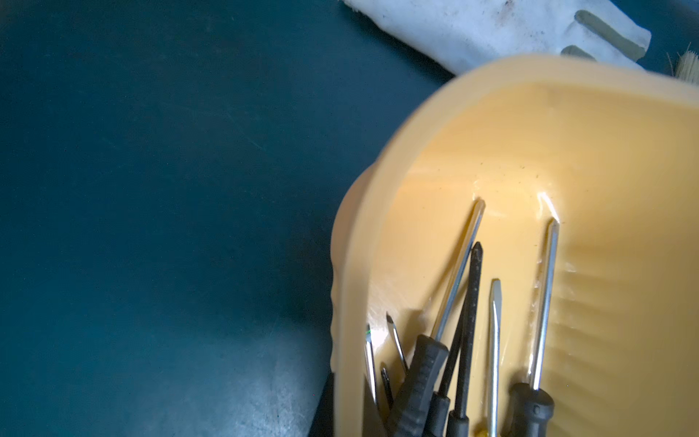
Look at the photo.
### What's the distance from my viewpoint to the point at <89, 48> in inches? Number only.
4.7

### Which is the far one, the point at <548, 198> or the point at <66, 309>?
point at <548, 198>

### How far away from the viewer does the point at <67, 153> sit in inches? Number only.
4.5

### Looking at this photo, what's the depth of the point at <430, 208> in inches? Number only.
5.2

